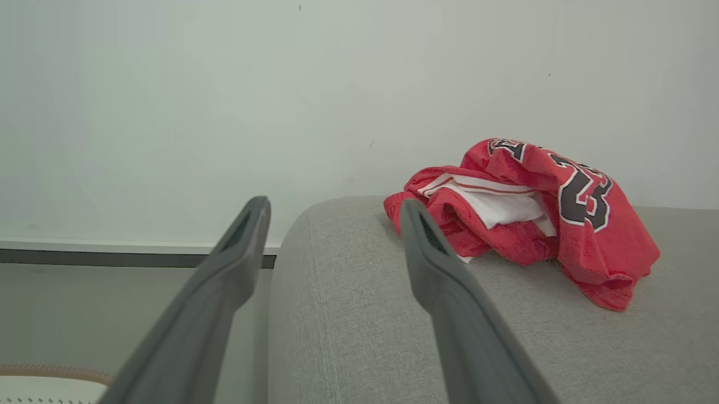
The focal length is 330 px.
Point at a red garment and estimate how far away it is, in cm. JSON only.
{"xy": [602, 245], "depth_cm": 29.4}
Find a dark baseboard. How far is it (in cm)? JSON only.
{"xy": [72, 259], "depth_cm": 74.0}
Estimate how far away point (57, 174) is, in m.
0.656
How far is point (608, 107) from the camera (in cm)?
77.4
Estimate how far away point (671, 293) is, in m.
0.324
